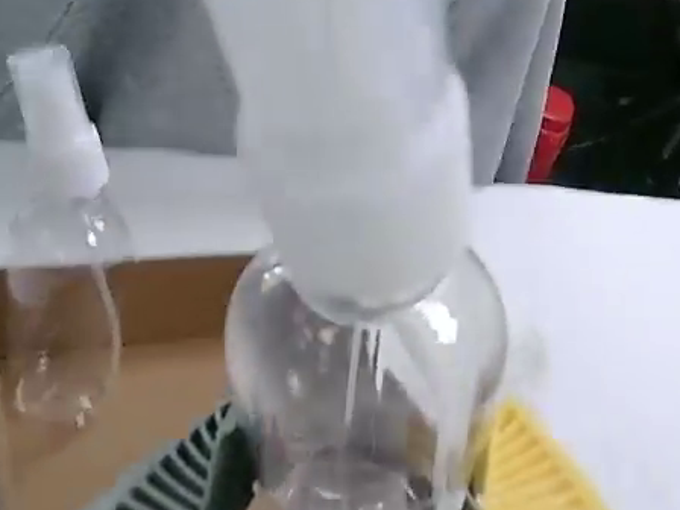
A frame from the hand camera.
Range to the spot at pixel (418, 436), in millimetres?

Around 98mm.

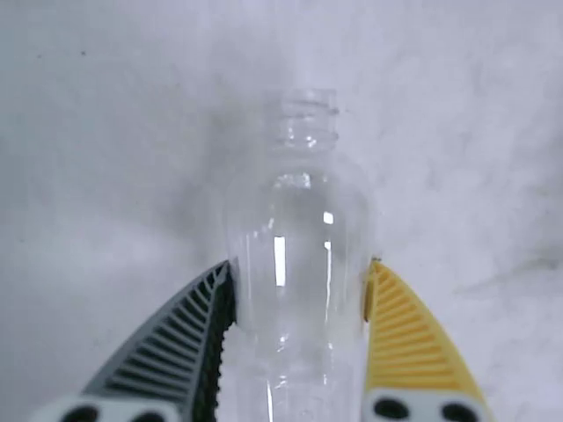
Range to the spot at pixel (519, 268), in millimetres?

Around 140mm.

